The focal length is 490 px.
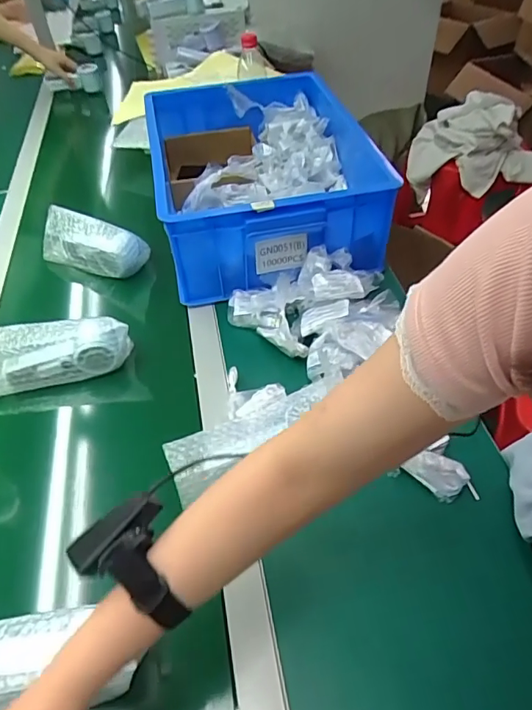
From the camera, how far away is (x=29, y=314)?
1.71 meters

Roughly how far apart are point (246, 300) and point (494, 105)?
3.367ft

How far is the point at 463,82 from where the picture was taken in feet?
7.45

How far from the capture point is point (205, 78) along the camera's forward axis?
118.8 cm

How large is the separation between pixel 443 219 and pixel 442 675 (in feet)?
4.22

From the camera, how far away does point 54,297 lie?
1704mm

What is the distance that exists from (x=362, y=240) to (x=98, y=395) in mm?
459

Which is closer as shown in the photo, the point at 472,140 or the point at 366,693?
the point at 366,693

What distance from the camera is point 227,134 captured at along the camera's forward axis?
1.00 m

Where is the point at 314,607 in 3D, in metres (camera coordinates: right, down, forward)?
(0.052, 0.269, 0.527)

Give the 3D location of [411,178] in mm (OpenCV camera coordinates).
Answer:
(412, -501, 1403)

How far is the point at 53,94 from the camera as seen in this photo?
135.4 cm

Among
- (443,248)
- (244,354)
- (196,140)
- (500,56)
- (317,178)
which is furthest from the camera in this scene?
(500,56)

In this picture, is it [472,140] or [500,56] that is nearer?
[472,140]

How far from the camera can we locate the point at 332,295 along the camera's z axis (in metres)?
0.69

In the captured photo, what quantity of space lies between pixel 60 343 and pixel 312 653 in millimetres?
481

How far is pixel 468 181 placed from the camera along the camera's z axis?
4.447ft

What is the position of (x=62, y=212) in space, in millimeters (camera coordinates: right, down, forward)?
(-346, -243, 842)

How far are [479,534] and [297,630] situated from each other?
21.9 centimetres

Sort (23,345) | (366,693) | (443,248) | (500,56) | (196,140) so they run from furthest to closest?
(500,56) > (443,248) > (196,140) > (23,345) > (366,693)

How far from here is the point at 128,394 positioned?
0.74m

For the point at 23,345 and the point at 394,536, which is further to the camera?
the point at 23,345

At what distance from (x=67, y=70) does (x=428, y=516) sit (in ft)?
4.68
